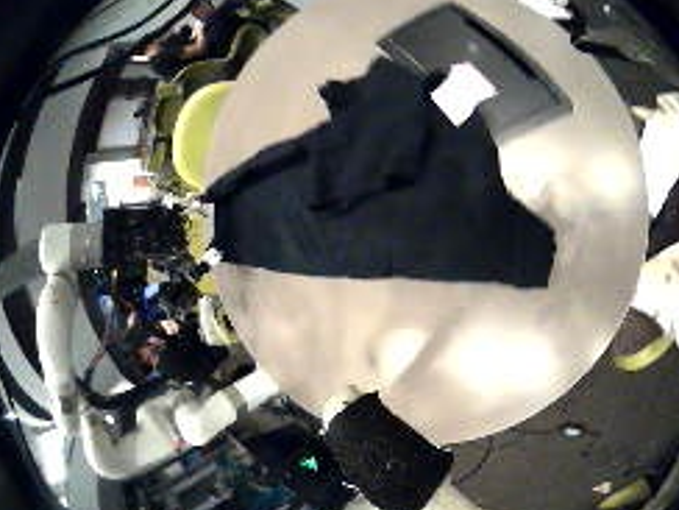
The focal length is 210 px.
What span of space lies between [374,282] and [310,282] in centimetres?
11.9

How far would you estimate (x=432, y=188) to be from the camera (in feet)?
0.634

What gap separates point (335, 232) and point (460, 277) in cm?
16.2

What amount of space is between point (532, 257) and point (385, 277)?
156mm

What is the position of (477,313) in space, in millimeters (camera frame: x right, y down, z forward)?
(147, 60, 189)

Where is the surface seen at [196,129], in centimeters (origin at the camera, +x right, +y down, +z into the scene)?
(-51.1, -45.0, 60.4)

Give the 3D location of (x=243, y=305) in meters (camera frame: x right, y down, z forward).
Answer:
(-0.246, 0.122, 0.502)

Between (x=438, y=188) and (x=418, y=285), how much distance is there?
110 millimetres

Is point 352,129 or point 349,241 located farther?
point 349,241

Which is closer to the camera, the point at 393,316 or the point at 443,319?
the point at 443,319

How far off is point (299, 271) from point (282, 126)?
0.852 feet

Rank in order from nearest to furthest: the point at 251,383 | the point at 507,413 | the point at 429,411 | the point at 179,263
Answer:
1. the point at 507,413
2. the point at 429,411
3. the point at 179,263
4. the point at 251,383

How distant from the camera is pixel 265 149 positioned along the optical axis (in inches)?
12.44

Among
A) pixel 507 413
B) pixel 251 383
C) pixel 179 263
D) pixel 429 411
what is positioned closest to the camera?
pixel 507 413

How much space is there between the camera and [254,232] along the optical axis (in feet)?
1.328

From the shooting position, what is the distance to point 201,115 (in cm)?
58.5

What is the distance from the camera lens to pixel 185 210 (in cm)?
34.0

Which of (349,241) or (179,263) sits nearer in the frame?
(349,241)

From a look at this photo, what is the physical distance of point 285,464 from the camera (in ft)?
1.161

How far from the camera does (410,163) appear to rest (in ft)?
0.618

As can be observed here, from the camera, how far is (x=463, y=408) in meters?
0.198

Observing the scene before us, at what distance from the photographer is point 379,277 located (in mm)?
245

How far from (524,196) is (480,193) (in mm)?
49
